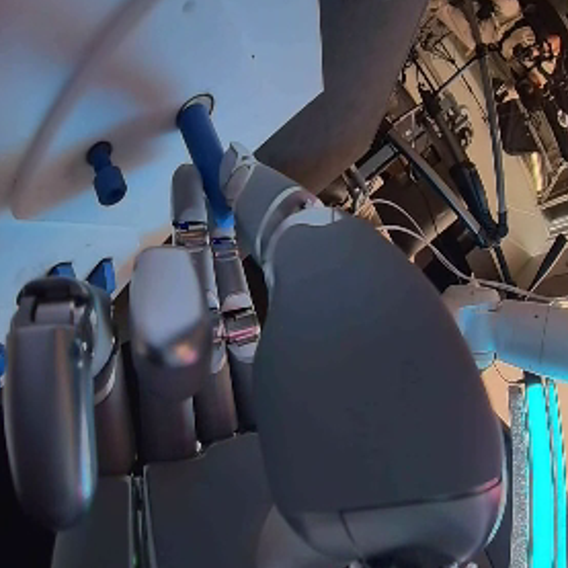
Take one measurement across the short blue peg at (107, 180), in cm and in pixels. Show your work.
True span: about 2.4 cm
Endpoints: (96, 144), (115, 203)
Span in pixels = sqrt((115 - 96)^2 + (203 - 144)^2) = 62 px
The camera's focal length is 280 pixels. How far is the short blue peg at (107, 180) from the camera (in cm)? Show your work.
Depth = focal length * true span / span in pixels = 280 * 2.4 / 62 = 10.8 cm
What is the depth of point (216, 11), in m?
0.093
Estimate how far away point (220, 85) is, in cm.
13.3
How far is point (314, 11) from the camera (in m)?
0.134
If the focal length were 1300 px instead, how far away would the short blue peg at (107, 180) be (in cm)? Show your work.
Depth = focal length * true span / span in pixels = 1300 * 2.4 / 62 = 50.3 cm
